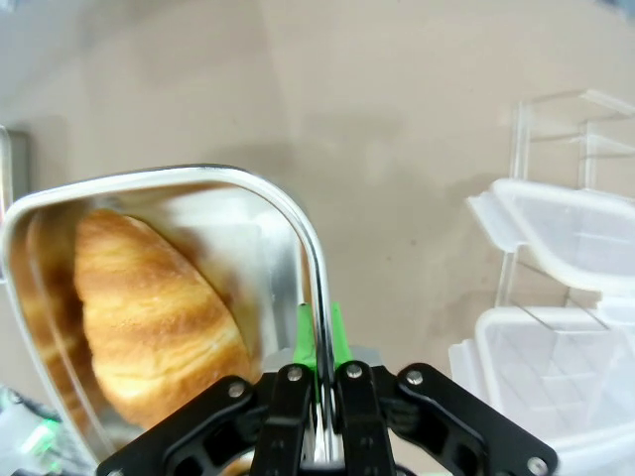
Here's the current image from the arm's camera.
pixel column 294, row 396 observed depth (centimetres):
10
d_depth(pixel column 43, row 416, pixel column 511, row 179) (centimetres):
26
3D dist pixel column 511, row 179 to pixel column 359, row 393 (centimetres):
29
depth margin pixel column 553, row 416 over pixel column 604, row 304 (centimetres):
20
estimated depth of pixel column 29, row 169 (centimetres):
32
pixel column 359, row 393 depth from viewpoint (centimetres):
10
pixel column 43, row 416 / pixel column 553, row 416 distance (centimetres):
94
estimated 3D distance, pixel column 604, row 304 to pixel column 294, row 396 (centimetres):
18
